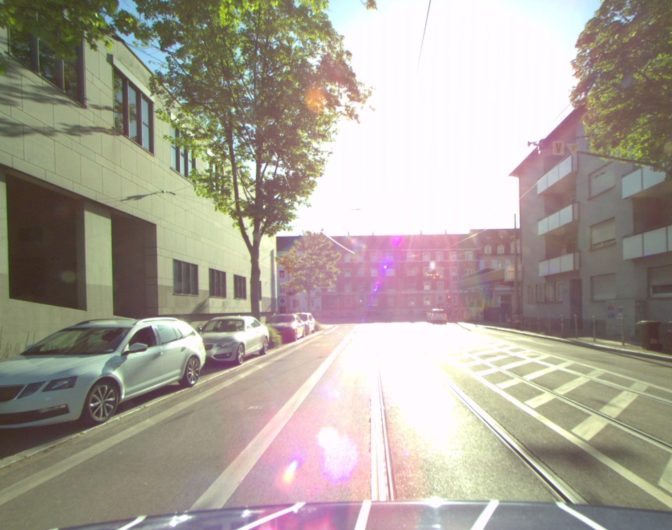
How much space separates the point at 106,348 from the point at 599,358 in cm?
1370

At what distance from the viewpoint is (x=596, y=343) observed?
46.5ft

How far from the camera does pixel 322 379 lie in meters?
8.96

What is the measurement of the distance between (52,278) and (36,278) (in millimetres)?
644

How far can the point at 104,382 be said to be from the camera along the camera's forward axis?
5567 mm

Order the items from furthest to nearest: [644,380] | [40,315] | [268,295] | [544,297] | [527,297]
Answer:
[268,295] > [527,297] > [544,297] > [40,315] > [644,380]

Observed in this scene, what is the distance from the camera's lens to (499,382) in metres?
7.69

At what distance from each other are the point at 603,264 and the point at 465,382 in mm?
15690

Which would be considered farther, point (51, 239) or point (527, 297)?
point (527, 297)

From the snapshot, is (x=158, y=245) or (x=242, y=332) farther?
(x=158, y=245)

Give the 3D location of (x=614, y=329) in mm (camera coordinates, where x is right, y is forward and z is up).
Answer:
(13383, 16683, -3070)

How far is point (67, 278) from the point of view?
57.8ft

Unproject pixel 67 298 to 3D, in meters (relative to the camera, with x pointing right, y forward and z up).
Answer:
(-11.61, 17.53, -1.59)

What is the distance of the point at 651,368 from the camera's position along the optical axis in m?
9.28

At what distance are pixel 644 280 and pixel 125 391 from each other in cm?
1951

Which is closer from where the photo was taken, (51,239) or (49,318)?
(49,318)

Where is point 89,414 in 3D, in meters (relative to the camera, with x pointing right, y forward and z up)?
(-3.39, 5.30, -2.09)

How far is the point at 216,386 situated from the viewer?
868 centimetres

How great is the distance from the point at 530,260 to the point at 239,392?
26276mm

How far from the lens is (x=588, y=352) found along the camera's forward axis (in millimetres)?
13024

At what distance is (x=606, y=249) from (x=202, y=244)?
21.3 metres

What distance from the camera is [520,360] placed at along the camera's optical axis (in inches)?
422

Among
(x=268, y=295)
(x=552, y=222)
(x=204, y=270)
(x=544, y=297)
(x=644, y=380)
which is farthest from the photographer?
(x=268, y=295)
